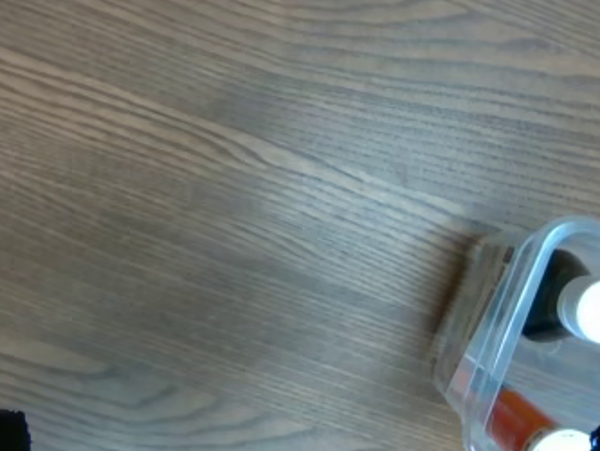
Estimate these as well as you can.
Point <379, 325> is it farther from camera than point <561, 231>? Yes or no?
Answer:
Yes
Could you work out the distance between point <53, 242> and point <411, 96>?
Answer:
23.9cm
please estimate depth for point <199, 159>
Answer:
36.1cm
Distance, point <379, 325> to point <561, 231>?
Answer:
13.3cm
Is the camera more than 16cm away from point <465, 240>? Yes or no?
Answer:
Yes
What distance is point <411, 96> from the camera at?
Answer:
37.1cm
